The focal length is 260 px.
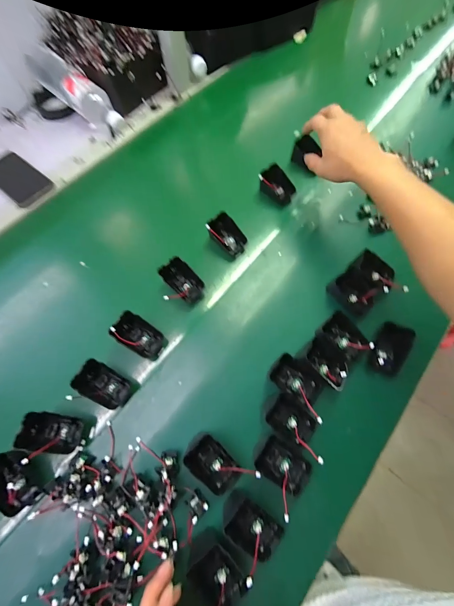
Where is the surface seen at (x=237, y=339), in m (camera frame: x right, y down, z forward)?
(0.018, 0.064, 0.453)

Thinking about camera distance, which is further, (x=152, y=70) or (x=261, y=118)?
(x=261, y=118)

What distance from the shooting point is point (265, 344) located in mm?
461

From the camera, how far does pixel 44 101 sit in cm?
62.9

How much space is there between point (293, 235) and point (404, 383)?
29.8cm

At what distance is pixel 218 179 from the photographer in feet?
2.729

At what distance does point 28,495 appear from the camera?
0.313m

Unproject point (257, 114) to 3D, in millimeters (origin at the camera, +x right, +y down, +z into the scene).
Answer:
(92, -576, 795)

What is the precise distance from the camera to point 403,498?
2.931 ft

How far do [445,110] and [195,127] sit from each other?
58.9 cm

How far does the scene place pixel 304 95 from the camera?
0.843 m

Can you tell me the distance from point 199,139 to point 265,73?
0.263m

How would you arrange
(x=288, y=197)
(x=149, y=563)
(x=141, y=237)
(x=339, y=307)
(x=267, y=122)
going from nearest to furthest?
(x=149, y=563) → (x=339, y=307) → (x=288, y=197) → (x=141, y=237) → (x=267, y=122)

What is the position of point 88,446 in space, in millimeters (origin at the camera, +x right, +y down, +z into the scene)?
(-178, 184, 333)

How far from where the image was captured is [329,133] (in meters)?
0.353

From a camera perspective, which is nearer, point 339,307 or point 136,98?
point 339,307

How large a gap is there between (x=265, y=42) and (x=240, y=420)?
930 mm

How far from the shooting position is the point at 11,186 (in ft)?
1.716

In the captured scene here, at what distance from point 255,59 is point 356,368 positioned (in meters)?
0.837

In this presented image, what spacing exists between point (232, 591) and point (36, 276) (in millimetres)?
634

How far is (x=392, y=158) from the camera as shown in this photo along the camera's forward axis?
321 millimetres

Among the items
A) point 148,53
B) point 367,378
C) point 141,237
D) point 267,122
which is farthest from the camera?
point 267,122

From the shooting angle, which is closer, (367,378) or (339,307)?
(367,378)
